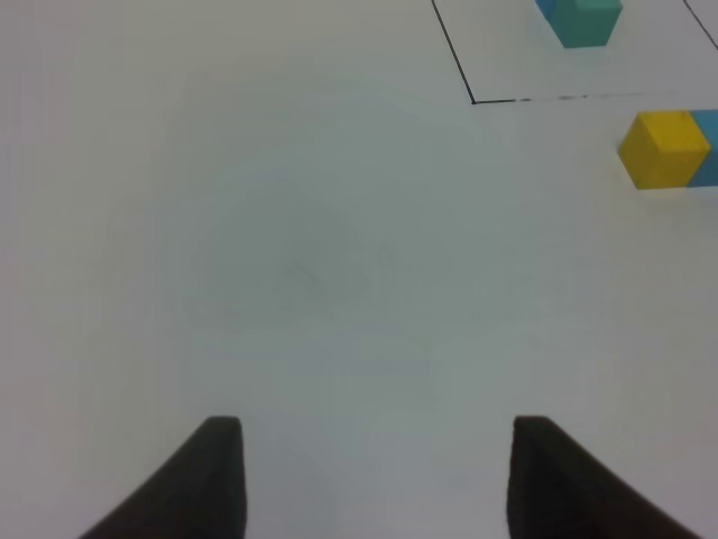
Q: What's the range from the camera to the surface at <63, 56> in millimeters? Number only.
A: 484
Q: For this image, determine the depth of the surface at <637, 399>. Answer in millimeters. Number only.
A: 341
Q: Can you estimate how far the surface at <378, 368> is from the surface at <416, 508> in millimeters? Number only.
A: 70
